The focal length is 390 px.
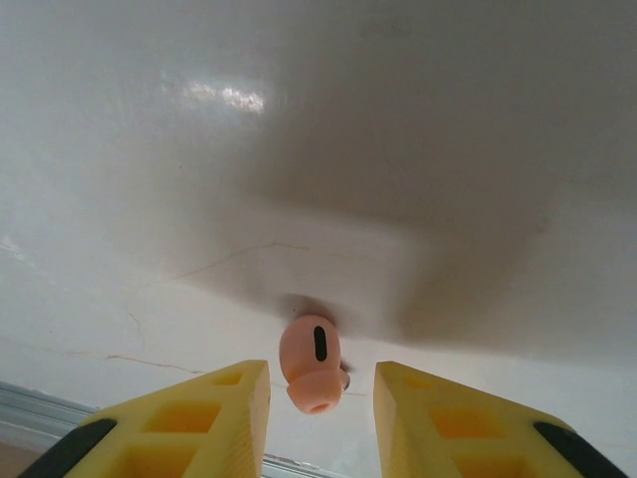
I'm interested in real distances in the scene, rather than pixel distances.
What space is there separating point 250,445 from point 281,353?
0.095 feet

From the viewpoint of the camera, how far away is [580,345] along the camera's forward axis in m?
0.085

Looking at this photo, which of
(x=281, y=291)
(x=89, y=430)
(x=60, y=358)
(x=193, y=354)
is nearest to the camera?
(x=89, y=430)

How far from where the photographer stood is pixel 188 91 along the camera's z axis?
62mm

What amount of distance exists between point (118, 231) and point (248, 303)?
0.035m

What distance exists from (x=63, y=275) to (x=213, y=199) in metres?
0.064

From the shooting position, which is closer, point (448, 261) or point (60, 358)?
point (448, 261)

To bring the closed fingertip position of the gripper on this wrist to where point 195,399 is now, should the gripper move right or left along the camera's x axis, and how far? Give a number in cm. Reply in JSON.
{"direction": "left", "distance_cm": 2.3}

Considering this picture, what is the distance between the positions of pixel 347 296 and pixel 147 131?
5.4 cm

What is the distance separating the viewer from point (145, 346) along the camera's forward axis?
0.132m

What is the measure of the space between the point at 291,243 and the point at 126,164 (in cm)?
3.6

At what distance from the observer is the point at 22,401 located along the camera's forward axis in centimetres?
21.8

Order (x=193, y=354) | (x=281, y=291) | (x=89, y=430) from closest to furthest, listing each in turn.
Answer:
1. (x=89, y=430)
2. (x=281, y=291)
3. (x=193, y=354)

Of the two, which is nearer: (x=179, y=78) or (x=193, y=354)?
(x=179, y=78)

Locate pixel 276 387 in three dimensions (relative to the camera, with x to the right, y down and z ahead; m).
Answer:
(-0.013, 0.051, 0.132)

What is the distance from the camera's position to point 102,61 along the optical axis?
62 millimetres

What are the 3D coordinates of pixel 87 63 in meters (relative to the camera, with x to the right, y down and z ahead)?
(-0.037, -0.028, 0.063)

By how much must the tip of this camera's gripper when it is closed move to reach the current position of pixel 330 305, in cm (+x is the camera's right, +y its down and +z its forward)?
(0.2, -1.8, 0.0)

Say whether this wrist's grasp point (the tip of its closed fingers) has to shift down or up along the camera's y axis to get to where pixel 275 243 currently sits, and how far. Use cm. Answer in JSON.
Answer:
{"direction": "up", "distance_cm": 3.3}

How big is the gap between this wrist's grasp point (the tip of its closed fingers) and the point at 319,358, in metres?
0.005

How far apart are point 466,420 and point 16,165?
105mm

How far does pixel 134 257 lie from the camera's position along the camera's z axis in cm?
9.7

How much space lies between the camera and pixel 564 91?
0.051 meters

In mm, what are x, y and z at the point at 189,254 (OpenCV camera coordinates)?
(-30, 4, 92)

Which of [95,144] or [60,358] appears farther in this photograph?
[60,358]

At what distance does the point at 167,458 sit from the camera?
0.058m

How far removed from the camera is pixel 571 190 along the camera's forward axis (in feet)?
0.199
